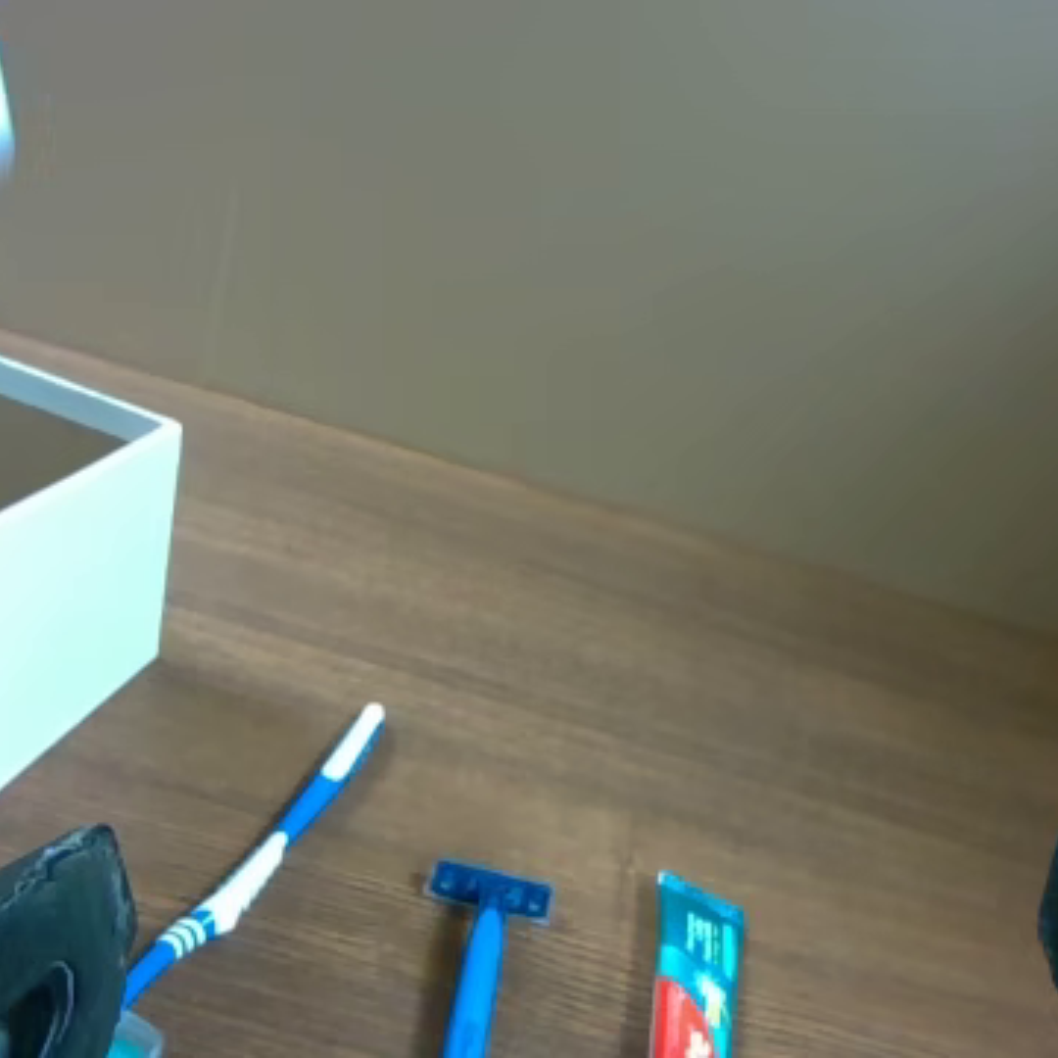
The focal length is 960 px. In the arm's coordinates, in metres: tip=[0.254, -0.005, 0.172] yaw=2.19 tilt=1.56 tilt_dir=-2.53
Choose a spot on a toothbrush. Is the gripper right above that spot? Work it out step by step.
Toothbrush: pixel (218, 912)
Where the gripper would land: below the image
Offset right in the image ~ -0.065 m
Offset up in the image ~ 0.129 m
Image right, in the arm's axes = (cos(yaw), sin(yaw)) = (cos(2.19), sin(2.19)) = (-0.580, 0.814)
Image up, in the arm's axes = (-sin(yaw), cos(yaw)) = (-0.814, -0.580)
Move = offset right * image right + offset up * image up = -0.065 * (-0.580, 0.814) + 0.129 * (-0.814, -0.580) = (-0.067, -0.128) m
Target = tip + move = (0.254, -0.005) + (-0.067, -0.128) = (0.187, -0.133) m
Distance to move = sqrt((-0.067)**2 + (-0.128)**2) = 0.144 m
Lined up (within 0.02 m)? 0.144 >= 0.02, so no
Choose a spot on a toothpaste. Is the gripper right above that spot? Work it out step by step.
Toothpaste: pixel (700, 924)
Where the gripper would land: below the image
Offset right in the image ~ 0.085 m
Offset up in the image ~ 0.166 m
Image right, in the arm's axes = (cos(yaw), sin(yaw)) = (cos(2.19), sin(2.19)) = (-0.580, 0.814)
Image up, in the arm's axes = (-sin(yaw), cos(yaw)) = (-0.814, -0.580)
Move = offset right * image right + offset up * image up = 0.085 * (-0.580, 0.814) + 0.166 * (-0.814, -0.580) = (-0.184, -0.027) m
Target = tip + move = (0.254, -0.005) + (-0.184, -0.027) = (0.070, -0.032) m
Distance to move = sqrt((-0.184)**2 + (-0.027)**2) = 0.186 m
Lined up (within 0.02 m)? 0.186 >= 0.02, so no
